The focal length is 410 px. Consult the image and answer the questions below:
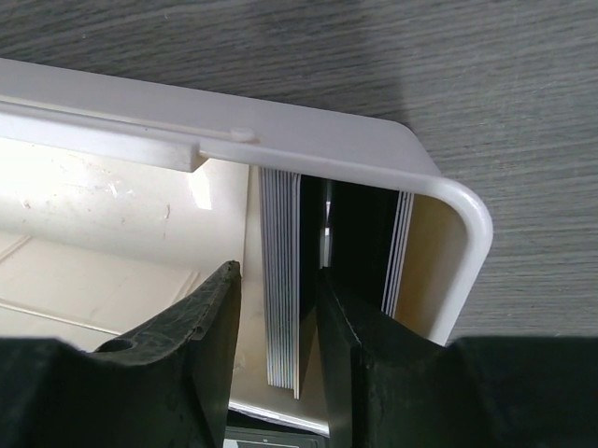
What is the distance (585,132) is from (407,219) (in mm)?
76

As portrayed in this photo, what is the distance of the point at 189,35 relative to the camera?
0.451 feet

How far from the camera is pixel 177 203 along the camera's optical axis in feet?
0.560

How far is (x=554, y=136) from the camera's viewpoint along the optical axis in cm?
13.6

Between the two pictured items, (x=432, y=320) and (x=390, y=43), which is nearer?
(x=432, y=320)

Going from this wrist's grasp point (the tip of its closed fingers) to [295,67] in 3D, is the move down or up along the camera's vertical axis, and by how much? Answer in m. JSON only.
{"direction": "up", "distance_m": 0.071}

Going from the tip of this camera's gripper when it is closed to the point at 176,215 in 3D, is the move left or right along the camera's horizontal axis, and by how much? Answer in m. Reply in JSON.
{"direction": "left", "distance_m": 0.045}

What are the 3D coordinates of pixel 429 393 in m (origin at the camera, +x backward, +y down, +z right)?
(-0.043, 0.018, 0.014)

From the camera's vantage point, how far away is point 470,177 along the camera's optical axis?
147 millimetres

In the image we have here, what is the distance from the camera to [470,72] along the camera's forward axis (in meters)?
0.130

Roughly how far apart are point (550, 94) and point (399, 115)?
46 millimetres

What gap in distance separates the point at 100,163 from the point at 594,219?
0.630 ft

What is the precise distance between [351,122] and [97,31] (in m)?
0.098

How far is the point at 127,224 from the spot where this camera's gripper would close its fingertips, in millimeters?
77

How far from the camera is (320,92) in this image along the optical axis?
0.461 ft

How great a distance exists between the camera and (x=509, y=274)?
0.541 ft

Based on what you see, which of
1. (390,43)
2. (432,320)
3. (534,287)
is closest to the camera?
(432,320)

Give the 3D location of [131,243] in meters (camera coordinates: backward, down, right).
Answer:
(-0.184, 0.009, -0.078)

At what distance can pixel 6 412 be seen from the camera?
0.030 m

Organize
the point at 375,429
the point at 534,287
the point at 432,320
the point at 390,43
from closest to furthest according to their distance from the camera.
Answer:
the point at 375,429
the point at 432,320
the point at 390,43
the point at 534,287

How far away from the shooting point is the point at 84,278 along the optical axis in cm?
17.8

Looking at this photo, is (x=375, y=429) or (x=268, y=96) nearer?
(x=375, y=429)

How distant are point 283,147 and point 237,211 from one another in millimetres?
79

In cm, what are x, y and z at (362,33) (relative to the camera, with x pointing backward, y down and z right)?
(-12.9, -6.1, 2.0)

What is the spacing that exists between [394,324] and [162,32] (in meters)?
0.123

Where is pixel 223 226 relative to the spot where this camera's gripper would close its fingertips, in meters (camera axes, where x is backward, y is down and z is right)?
(-0.024, -0.016, -0.024)

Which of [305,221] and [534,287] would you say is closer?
[305,221]
